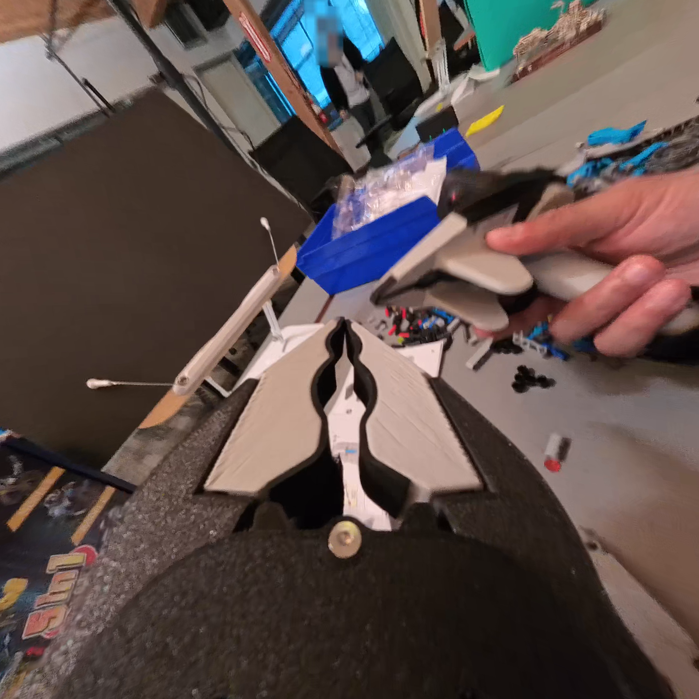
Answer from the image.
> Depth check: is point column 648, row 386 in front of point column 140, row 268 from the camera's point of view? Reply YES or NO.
YES
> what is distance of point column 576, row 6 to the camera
approx. 775 millimeters
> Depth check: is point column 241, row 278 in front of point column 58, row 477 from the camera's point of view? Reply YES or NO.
NO
